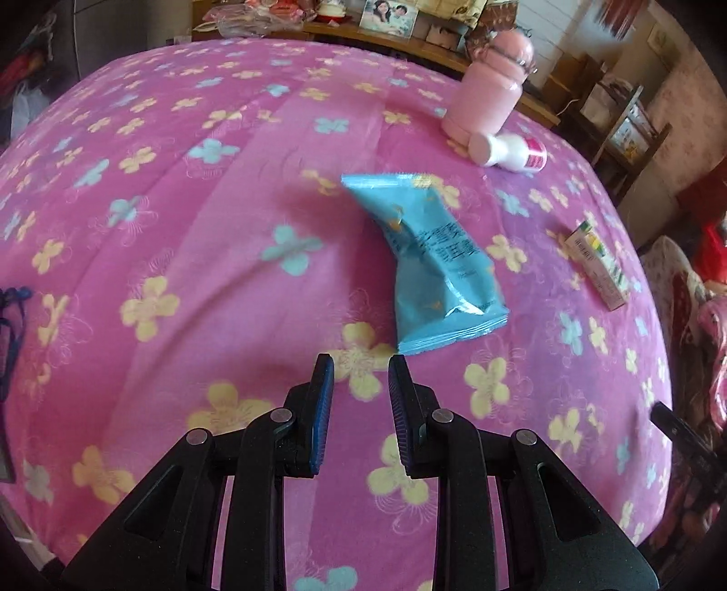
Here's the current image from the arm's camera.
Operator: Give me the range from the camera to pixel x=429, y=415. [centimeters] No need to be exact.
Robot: 8 cm
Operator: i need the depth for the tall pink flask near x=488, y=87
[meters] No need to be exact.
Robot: 0.21 m
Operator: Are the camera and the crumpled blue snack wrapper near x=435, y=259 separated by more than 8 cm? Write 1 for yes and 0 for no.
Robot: 1
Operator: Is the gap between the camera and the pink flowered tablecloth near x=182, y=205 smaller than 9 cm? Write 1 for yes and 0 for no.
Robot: 0
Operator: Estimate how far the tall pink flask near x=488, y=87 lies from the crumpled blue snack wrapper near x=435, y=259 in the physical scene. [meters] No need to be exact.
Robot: 0.24 m
